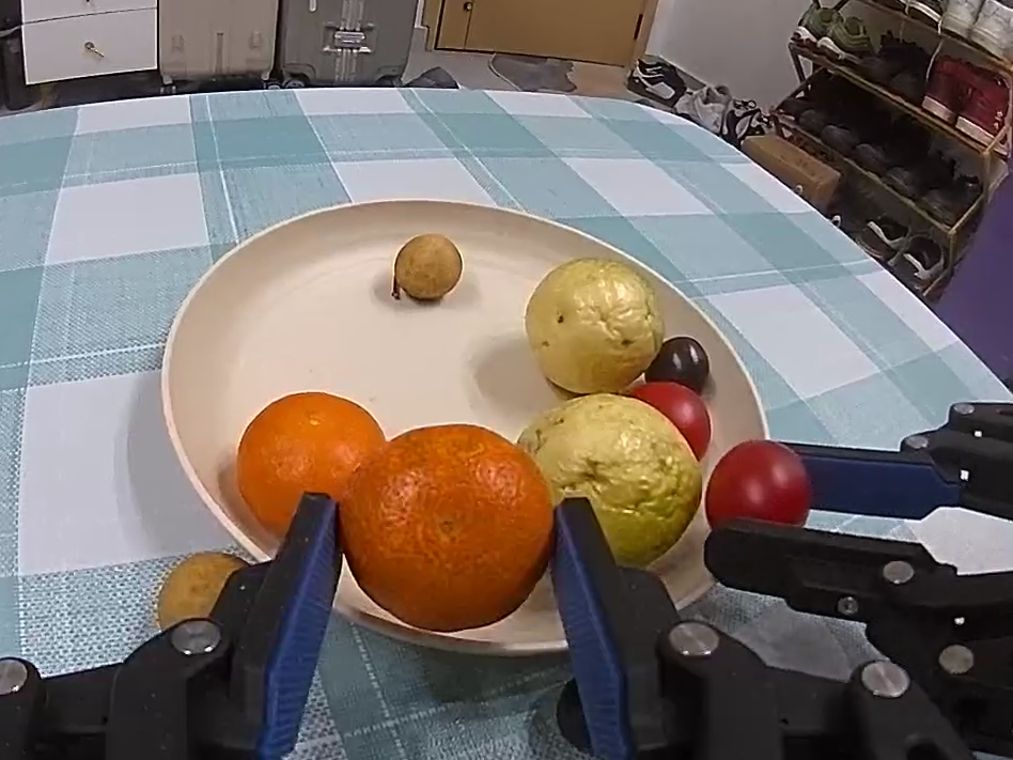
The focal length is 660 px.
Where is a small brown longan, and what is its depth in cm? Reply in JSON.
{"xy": [427, 268], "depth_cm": 27.9}
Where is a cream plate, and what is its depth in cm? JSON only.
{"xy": [292, 336], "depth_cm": 25.7}
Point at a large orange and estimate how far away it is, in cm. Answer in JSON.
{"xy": [447, 523], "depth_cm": 11.3}
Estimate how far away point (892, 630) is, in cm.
10.0
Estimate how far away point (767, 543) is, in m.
0.13
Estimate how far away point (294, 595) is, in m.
0.09
